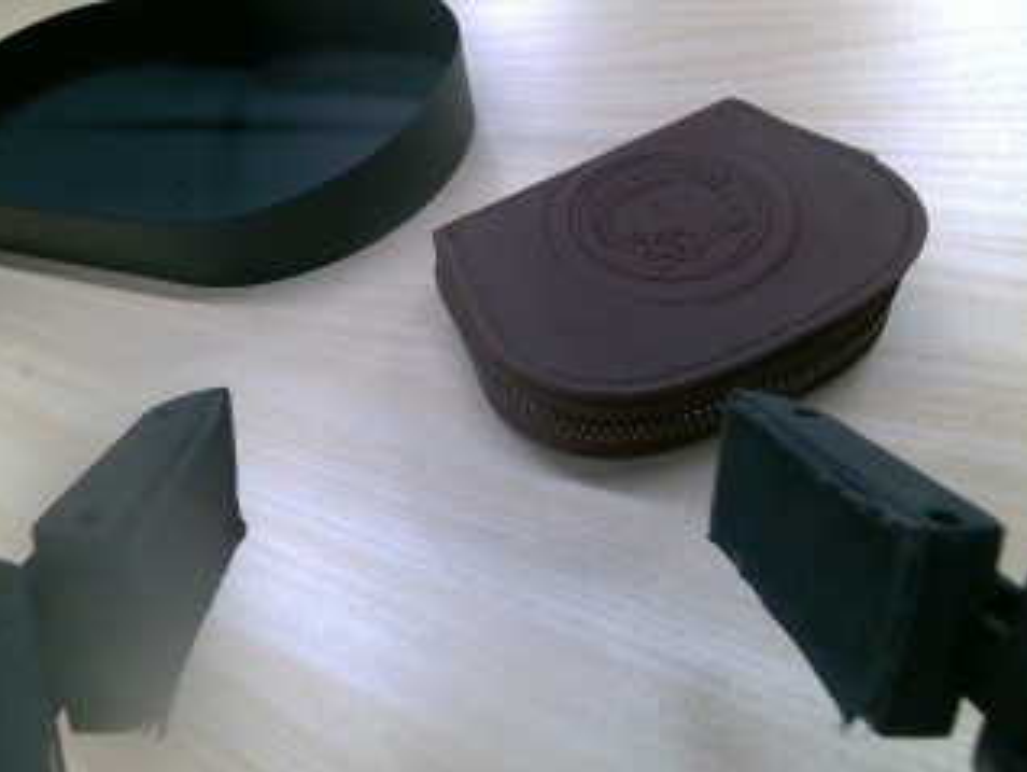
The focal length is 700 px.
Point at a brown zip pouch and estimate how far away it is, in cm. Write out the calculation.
Position in the image: (673, 279)
Endpoints: (479, 373), (904, 183)
Size in the image = √((904 − 479)² + (373 − 183)²) = 466 px
Actual size ≈ 10.8 cm
Distance from the camera = focal length × actual size ÷ size in the image = 700 × 10.8 ÷ 466 = 16.2 cm
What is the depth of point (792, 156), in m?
0.18
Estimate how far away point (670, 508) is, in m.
0.16
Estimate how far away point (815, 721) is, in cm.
12.7
